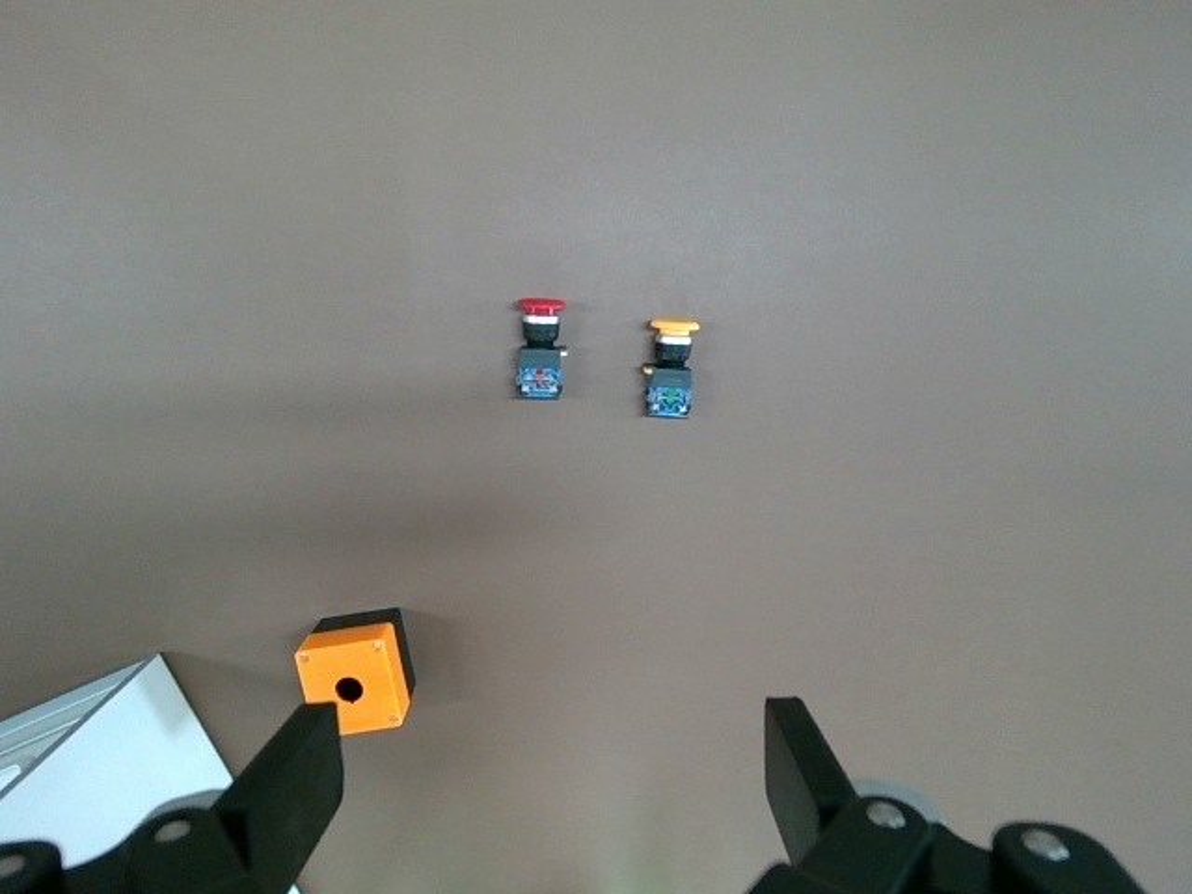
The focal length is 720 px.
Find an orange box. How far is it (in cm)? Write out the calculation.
Position in the image: (354, 660)
Edge pixels: (344, 617), (367, 730)
Span in pixels = √((367 − 344)² + (730 − 617)²) = 115 px
Actual span ≈ 9.6 cm
Depth = focal length × actual span / span in pixels = 720 × 9.6 / 115 = 60.1 cm
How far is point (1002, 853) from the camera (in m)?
0.097
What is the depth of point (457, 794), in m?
0.666
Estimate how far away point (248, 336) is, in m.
0.573
